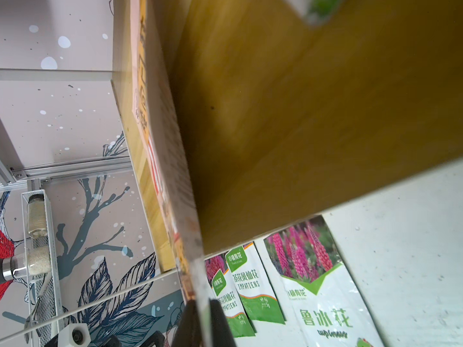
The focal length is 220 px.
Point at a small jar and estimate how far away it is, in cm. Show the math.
Pixel: (37, 215)
Edges: (35, 194), (37, 237)
Span in the image = √((37 - 35)² + (237 - 194)²) = 43 px
Physical span ≈ 11.5 cm
Distance from the camera = focal length · physical span / span in the image = 220 · 11.5 / 43 = 58.8 cm
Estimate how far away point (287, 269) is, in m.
0.270
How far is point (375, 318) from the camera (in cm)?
19.5
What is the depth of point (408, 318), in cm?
17.3
